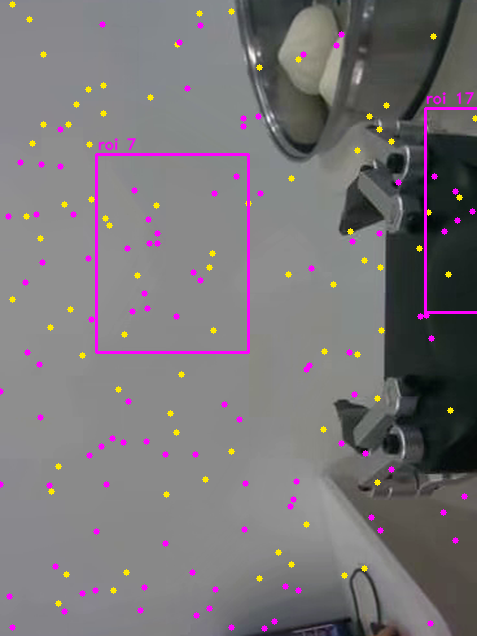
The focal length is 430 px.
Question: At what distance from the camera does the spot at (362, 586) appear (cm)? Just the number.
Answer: 59.1

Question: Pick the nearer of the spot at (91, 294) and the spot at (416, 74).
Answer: spot at (416, 74)

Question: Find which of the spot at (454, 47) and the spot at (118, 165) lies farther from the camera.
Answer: spot at (118, 165)

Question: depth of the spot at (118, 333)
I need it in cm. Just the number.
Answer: 66.5

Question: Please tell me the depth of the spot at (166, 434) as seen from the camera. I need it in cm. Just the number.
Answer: 68.8

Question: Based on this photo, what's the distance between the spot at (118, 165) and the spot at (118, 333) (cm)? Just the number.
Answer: 25.3

